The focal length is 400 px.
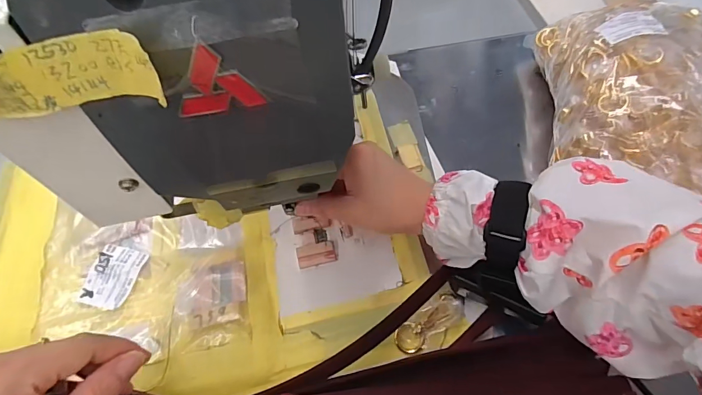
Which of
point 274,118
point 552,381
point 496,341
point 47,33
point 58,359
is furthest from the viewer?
point 496,341

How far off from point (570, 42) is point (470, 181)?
0.723 feet

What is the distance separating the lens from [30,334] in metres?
0.33

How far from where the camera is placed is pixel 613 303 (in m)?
0.22

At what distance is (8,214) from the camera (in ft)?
1.26

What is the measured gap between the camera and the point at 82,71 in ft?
0.50

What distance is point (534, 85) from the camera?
447 millimetres

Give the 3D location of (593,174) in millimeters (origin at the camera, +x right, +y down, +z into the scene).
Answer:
(151, -14, 235)

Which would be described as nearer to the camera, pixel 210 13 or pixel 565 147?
pixel 210 13

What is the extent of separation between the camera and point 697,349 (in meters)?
0.20

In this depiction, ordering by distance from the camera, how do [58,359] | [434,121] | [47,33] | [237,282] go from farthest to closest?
[434,121]
[237,282]
[58,359]
[47,33]

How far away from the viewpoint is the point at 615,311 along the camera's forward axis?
0.23 meters

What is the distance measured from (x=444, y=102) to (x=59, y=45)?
0.35 m

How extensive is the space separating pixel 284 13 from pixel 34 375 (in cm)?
20.1

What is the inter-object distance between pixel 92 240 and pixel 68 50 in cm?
26.3

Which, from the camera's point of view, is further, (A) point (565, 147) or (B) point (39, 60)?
(A) point (565, 147)

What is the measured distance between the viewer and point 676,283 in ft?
0.64

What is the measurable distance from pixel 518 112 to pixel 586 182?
216 mm

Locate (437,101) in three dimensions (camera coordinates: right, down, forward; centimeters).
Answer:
(9.7, -10.6, 43.0)

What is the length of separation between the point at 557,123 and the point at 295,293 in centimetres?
28.0

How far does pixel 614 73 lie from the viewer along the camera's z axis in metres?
0.30

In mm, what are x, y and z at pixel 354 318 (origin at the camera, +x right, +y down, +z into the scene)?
(4, 96, 320)

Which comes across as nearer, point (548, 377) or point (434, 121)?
point (548, 377)
